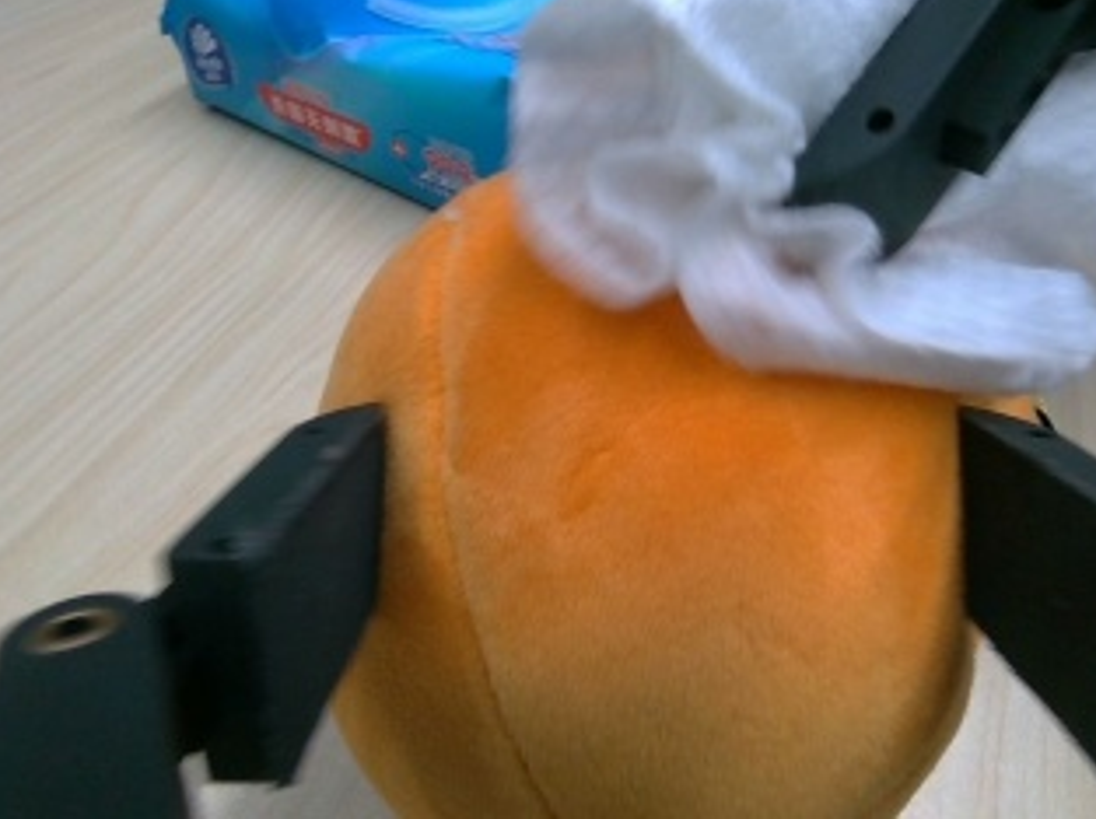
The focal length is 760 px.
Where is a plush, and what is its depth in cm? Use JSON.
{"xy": [670, 635], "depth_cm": 7.3}
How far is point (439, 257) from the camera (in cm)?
8.8
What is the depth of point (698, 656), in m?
0.073
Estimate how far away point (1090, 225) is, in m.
0.092
